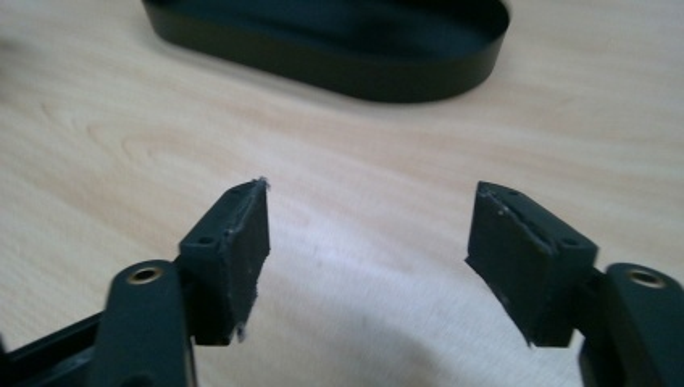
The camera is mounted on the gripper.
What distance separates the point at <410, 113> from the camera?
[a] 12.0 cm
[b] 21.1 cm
b
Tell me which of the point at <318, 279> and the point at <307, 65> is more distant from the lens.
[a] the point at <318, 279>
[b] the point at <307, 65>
b
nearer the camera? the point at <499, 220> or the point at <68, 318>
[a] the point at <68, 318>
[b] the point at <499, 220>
b
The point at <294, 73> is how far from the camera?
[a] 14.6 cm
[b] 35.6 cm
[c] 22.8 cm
c
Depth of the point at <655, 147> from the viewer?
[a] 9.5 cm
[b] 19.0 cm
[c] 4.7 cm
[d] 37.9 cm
b
